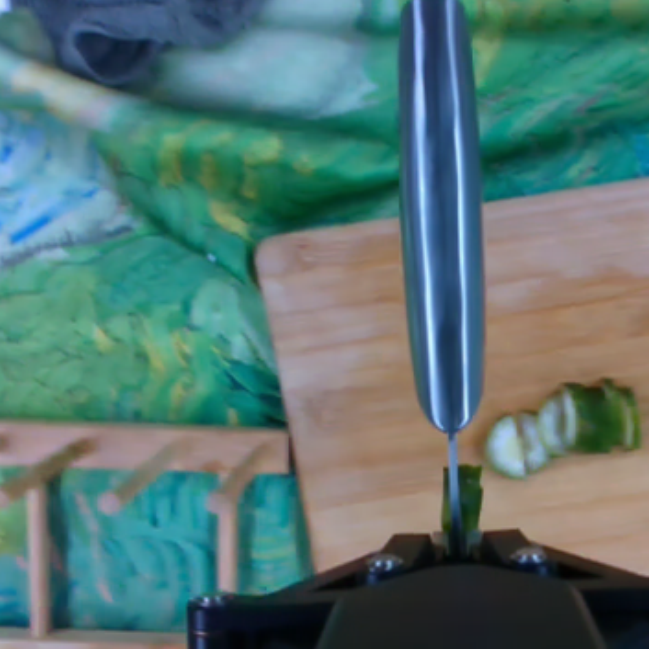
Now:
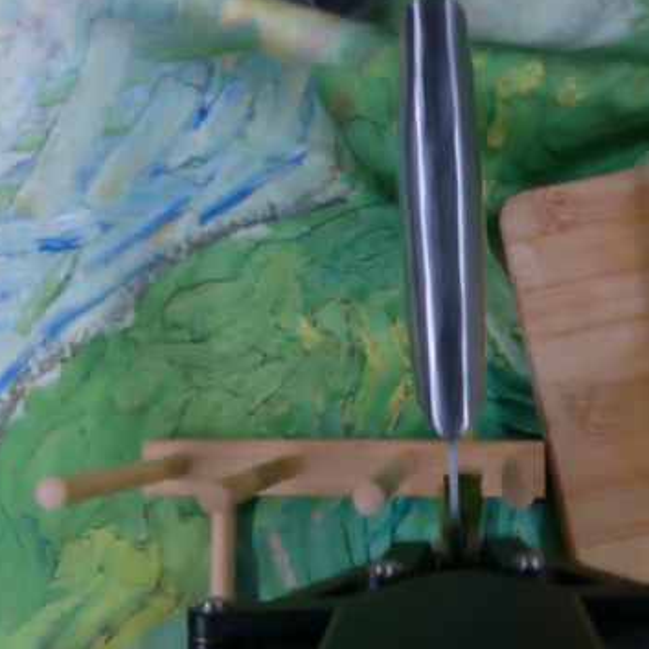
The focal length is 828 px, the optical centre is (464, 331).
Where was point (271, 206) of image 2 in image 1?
[67, 233]
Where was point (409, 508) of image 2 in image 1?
[185, 478]
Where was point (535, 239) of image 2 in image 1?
[283, 276]
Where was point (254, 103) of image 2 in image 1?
[50, 147]
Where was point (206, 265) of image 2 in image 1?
[16, 280]
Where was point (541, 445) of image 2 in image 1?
[285, 436]
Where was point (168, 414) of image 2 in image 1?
out of view
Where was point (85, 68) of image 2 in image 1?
out of view
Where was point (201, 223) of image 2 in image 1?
[11, 243]
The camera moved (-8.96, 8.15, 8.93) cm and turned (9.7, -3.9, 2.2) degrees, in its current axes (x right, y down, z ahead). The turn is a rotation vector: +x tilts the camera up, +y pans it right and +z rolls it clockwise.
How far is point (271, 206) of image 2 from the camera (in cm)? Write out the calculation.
Match in image 1: (67, 233)
Lens distortion: small
Without the rotation = (67, 233) rotated by (-9.7, 3.9, -2.2) degrees = (135, 388)
Disparity in y = 388 - 206 = 182 px
Pixels from centre = 388 - 331 = 57 px
Depth = (focal length * move down - pixels from centre * move ahead) / disparity = (828 * 8.15 - 57 * 8.93) / 182 = (6748.2 - 509.01) / 182 = 6239.19 / 182 = 34.3 cm
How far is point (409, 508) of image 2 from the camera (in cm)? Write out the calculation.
Match in image 1: (185, 478)
Lens distortion: small
Without the rotation = (185, 478) rotated by (-9.7, 3.9, -2.2) degrees = (244, 634)
Disparity in x = 244 - 409 = -165 px
Pixels from centre = 244 - 464 = -220 px
Depth = (focal length * move right - pixels from centre * move ahead) / disparity = (828 * (-8.96) - (-220) * 8.93) / (-165) = (-7418.88 - (-1964.6)) / (-165) = -5454.28 / (-165) = 33.1 cm
